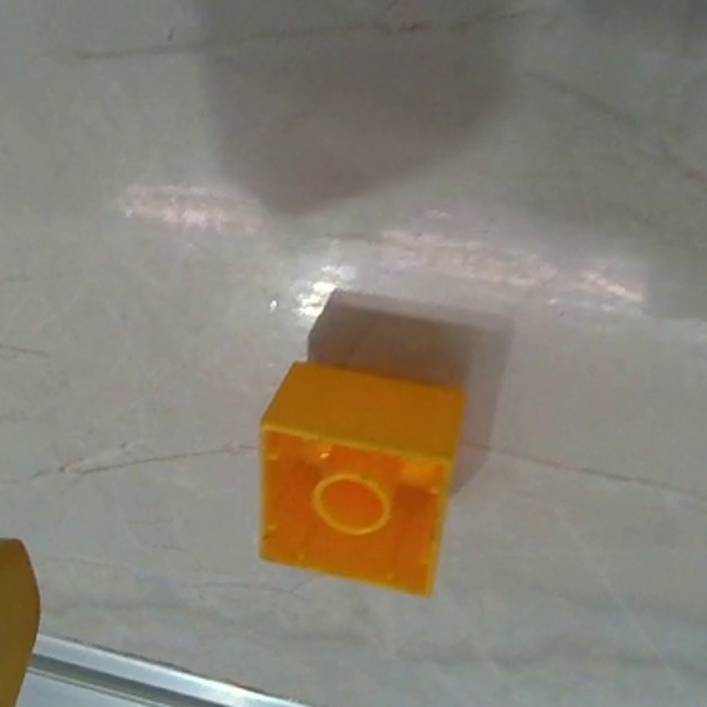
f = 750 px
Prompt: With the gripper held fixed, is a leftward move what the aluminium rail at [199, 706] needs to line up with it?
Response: nope

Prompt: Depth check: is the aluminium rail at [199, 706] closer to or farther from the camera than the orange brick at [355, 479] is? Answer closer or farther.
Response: farther

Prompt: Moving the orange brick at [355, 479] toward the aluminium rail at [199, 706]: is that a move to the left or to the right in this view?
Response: left

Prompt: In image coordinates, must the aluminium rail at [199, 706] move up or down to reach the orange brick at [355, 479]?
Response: up

